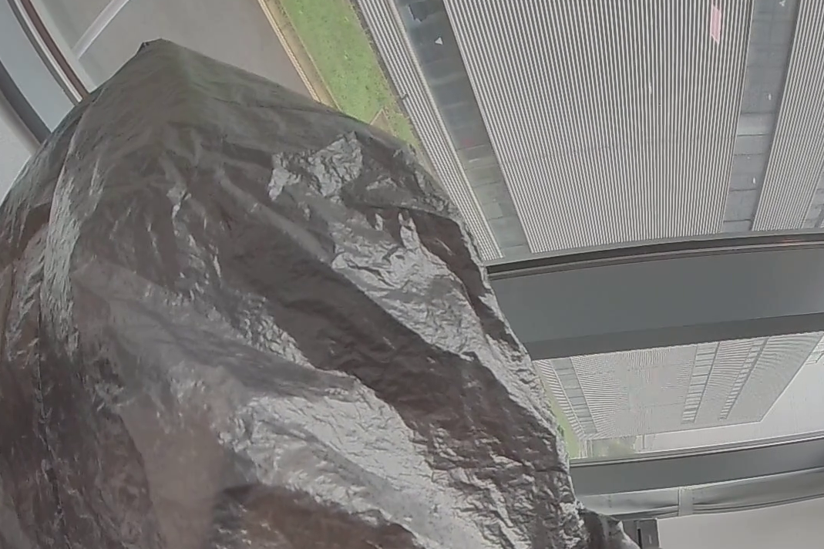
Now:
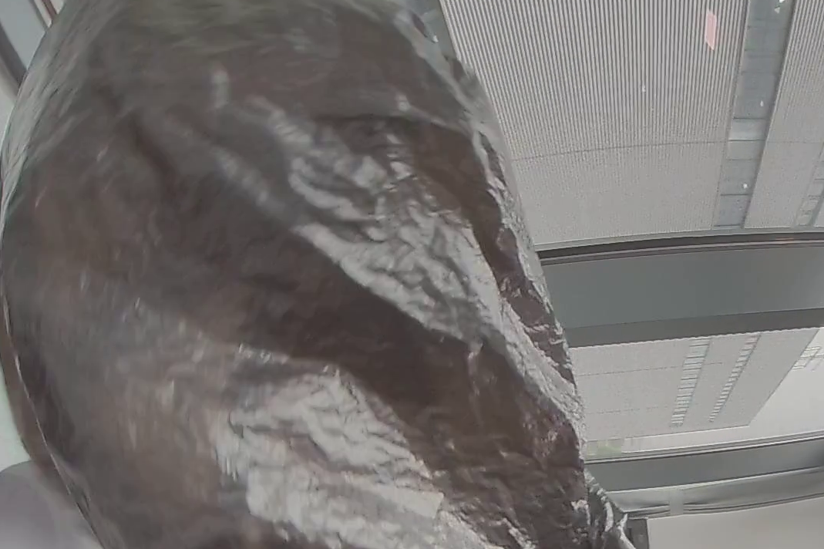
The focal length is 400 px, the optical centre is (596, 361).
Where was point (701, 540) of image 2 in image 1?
[711, 540]
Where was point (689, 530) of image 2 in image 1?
[698, 530]
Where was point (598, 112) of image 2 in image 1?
[597, 114]
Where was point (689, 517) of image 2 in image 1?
[698, 517]
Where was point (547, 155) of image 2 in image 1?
[547, 158]
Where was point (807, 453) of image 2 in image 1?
[817, 451]
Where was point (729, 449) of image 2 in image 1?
[739, 448]
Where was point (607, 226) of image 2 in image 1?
[609, 228]
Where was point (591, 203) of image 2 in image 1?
[593, 205]
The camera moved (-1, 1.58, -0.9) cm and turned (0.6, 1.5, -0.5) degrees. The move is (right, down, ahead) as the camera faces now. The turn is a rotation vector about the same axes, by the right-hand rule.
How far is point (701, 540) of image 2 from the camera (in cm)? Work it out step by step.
Same point in image 1: (711, 540)
Lens distortion: too large to triangulate
Estimated depth: about 218.0 cm
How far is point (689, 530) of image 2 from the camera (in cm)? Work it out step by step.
Same point in image 1: (698, 530)
Lens distortion: too large to triangulate
Estimated depth: about 219.3 cm
